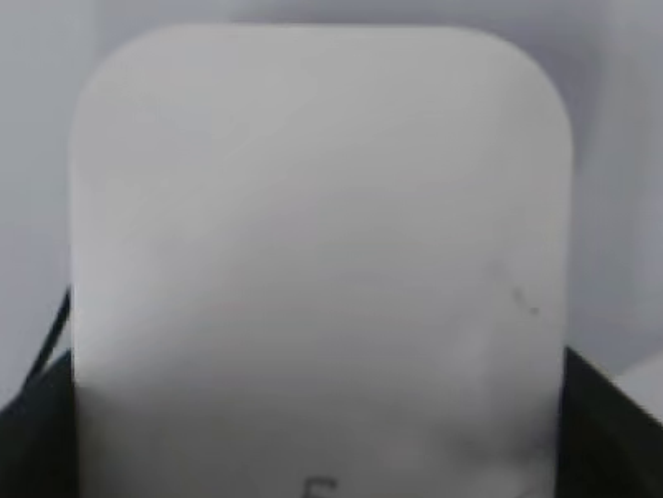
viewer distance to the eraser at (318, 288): 9.9 cm
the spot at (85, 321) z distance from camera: 9.9 cm
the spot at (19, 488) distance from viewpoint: 8.4 cm
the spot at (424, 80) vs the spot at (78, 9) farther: The spot at (78, 9)
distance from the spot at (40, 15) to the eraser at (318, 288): 7.5 cm
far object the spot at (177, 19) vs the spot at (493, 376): The spot at (177, 19)
